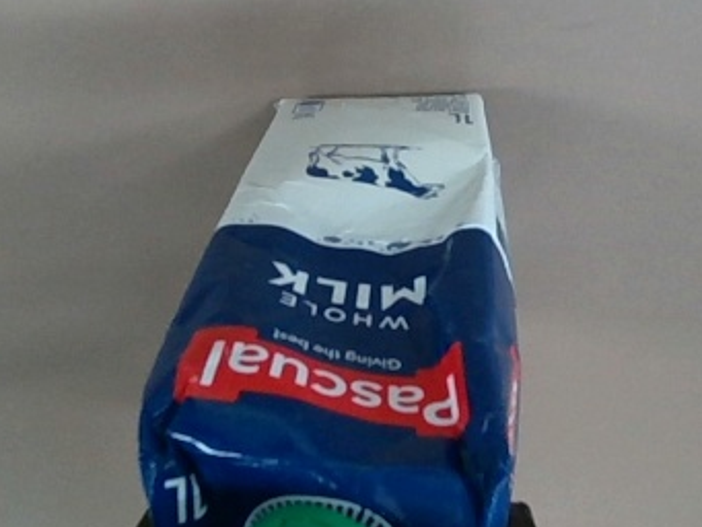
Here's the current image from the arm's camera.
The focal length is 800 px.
1. What's the distance to point (167, 256) from the camera position in inches? Round it. Digits only.
13
2. Need depth of point (575, 118) from the camera. Use inches. Round it. Digits only.
11
3. Which is the more faraway one, point (641, 97) or the milk at (342, 410)?
point (641, 97)
4. the depth at point (548, 91) in inches? Round it. Digits only.
11
